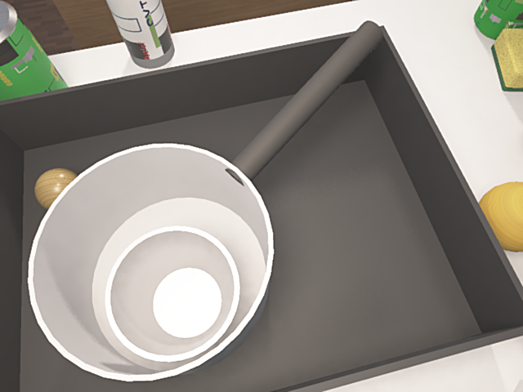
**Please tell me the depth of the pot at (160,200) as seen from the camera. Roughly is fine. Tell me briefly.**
38 centimeters from the camera.

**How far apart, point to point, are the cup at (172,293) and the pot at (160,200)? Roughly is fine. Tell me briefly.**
Approximately 10 centimeters.

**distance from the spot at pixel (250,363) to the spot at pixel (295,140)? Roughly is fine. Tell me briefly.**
Just about 23 centimeters.

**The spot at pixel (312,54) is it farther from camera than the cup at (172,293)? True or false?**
true

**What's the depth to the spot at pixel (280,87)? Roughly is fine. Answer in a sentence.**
It's roughly 43 centimeters from the lens.

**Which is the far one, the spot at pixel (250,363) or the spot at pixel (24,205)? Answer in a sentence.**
The spot at pixel (24,205) is deeper.

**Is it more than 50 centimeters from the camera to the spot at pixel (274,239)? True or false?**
false

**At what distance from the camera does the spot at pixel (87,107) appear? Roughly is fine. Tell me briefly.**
Approximately 38 centimeters.

